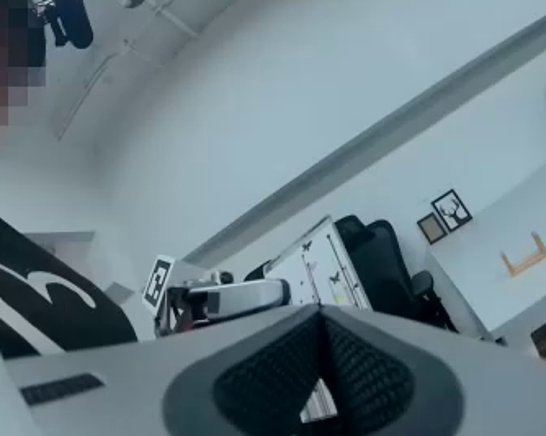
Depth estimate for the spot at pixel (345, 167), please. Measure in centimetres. 140.2 centimetres.
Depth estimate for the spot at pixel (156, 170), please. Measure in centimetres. 200.4 centimetres.
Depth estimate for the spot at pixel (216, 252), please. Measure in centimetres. 188.6 centimetres.
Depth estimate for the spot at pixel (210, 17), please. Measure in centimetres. 167.3 centimetres.
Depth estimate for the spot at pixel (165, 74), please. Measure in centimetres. 196.4 centimetres.
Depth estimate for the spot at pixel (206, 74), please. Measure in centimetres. 172.7 centimetres.
